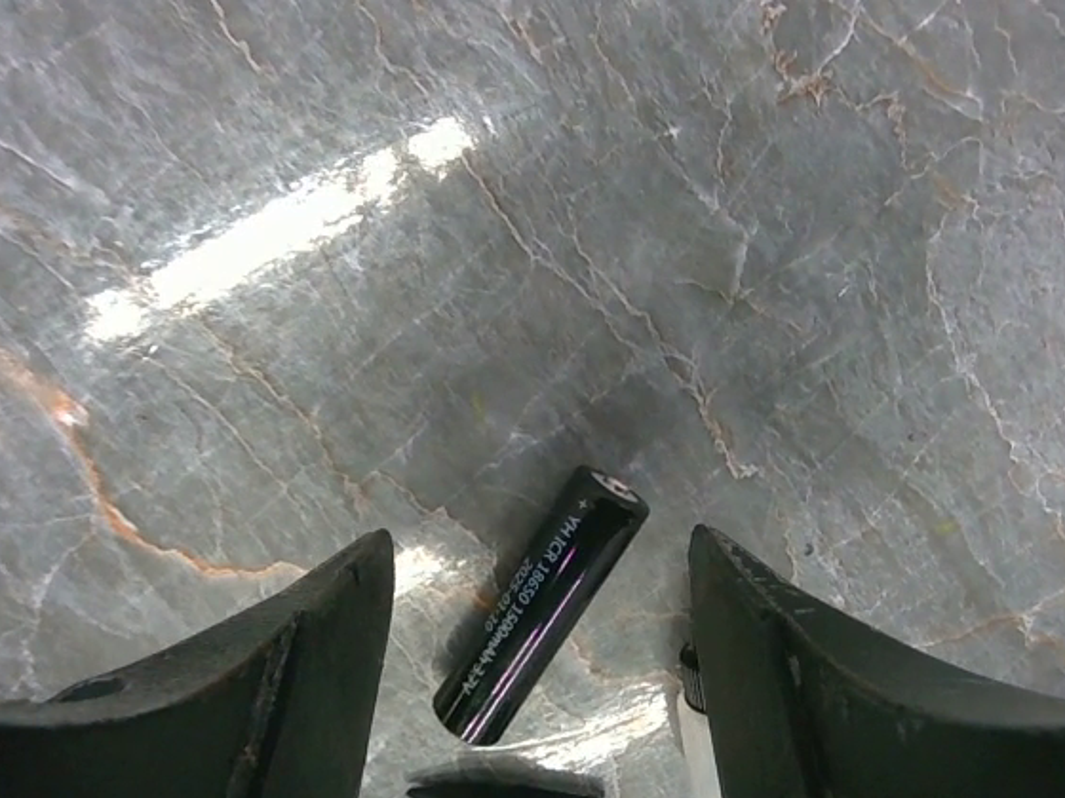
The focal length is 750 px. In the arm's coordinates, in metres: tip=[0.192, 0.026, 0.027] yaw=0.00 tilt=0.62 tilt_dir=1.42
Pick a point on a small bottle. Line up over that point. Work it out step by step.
Small bottle: pixel (596, 517)
Spot straight below the gripper: (536, 535)
Gap right in the image ~ 0.012 m
Gap up in the image ~ 0.004 m
Image right, in the arm's axes = (cos(yaw), sin(yaw)) = (cos(0.00), sin(0.00)) = (1.000, 0.000)
Image up, in the arm's axes = (-sin(yaw), cos(yaw)) = (0.000, 1.000)
Move = gap right * image right + gap up * image up = 0.012 * (1.000, 0.000) + 0.004 * (0.000, 1.000) = (0.012, 0.004) m
Target = tip + move = (0.192, 0.026) + (0.012, 0.004) = (0.204, 0.030) m
Distance to move = sqrt(0.012**2 + 0.004**2) = 0.013 m
Lined up already (within 0.02 m)? 0.013 < 0.02, so yes
